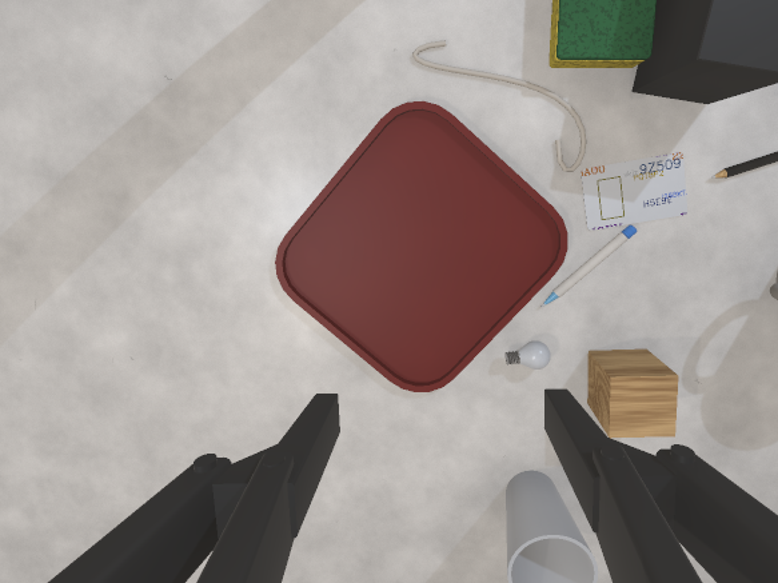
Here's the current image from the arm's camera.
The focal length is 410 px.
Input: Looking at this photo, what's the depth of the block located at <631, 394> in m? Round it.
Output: 0.33 meters
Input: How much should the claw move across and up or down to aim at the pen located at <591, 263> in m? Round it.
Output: right by 0.13 meters and up by 0.01 meters
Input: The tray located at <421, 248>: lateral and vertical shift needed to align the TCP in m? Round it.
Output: left by 0.02 meters and up by 0.02 meters
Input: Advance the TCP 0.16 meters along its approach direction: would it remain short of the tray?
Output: yes
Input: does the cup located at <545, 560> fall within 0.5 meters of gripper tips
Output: yes
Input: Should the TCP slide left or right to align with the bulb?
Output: right
